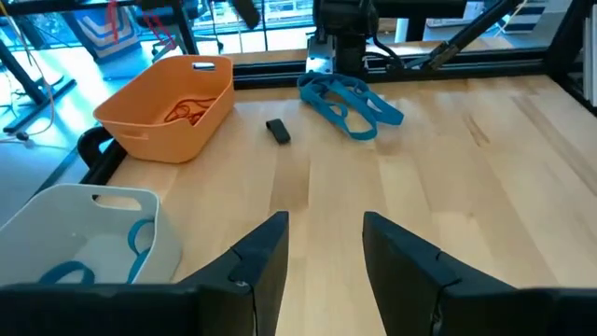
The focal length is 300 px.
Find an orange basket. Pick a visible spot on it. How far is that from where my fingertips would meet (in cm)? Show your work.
Where the fingertips would meet: pixel (329, 223), depth: about 11.0 cm
Orange basket: pixel (168, 103), depth: about 54.1 cm
Forward = object depth - fingertip depth = 54.1 - 11.0 = 43.1 cm
Right of the fingertips: about -24.9 cm
Down from the fingertips: about -14.1 cm
Total distance = sqrt(forward^2 + right^2 + down^2) = sqrt(43.1^2 + (-24.9)^2 + (-14.1)^2) = 51.7 cm
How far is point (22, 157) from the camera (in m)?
1.959
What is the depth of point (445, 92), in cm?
50.6
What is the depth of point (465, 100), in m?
0.486
